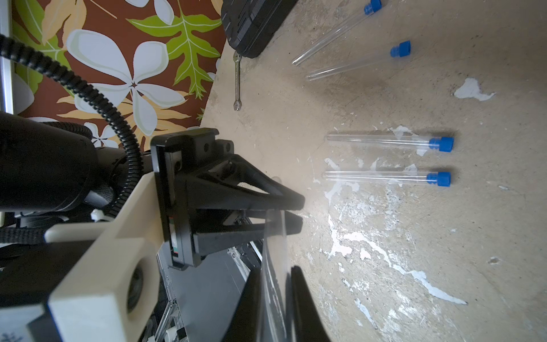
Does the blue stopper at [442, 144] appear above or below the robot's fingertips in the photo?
Above
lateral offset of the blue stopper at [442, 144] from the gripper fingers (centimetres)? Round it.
Right: 19 cm
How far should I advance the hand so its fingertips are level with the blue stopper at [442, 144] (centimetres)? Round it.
14 cm
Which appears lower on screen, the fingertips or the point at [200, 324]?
The point at [200, 324]
